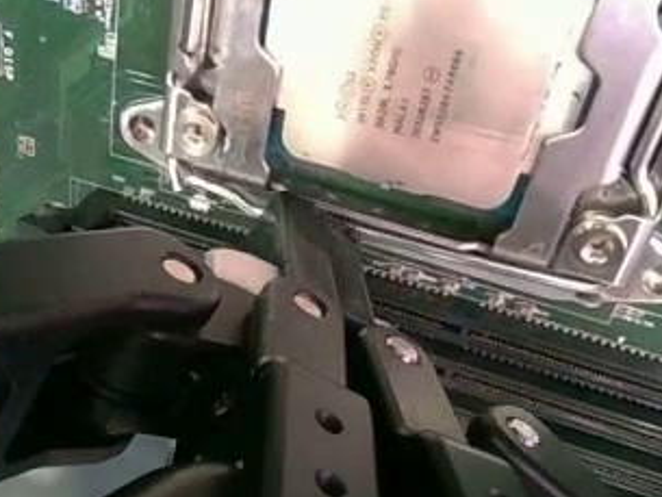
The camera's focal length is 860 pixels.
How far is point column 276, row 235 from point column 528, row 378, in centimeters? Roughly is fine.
About 6 centimeters
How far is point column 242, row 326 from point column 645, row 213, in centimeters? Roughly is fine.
About 7 centimeters
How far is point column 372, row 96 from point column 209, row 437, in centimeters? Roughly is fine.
About 6 centimeters
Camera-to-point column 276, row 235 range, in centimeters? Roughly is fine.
About 14 centimeters
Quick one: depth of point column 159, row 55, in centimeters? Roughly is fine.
About 15 centimeters
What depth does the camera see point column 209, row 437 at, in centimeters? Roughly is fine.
About 11 centimeters
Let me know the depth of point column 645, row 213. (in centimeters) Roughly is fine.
About 14 centimeters
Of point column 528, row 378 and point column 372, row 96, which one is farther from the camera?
Point column 528, row 378
